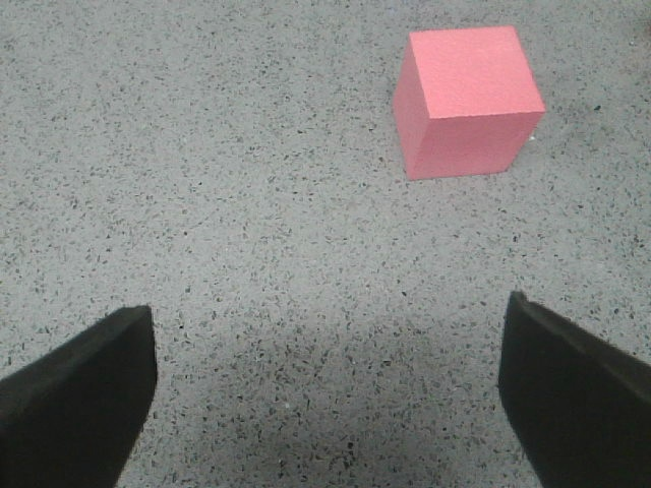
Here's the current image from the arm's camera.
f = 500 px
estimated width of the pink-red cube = 8.3 cm
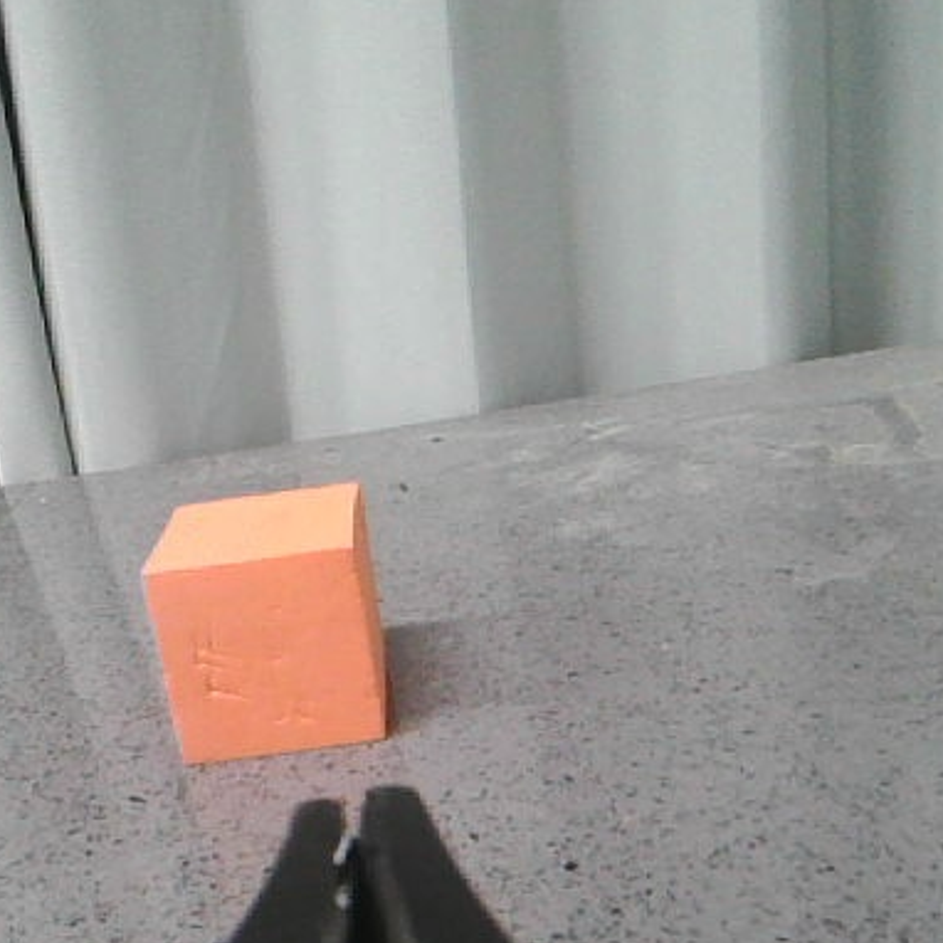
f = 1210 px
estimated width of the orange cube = 6.2 cm
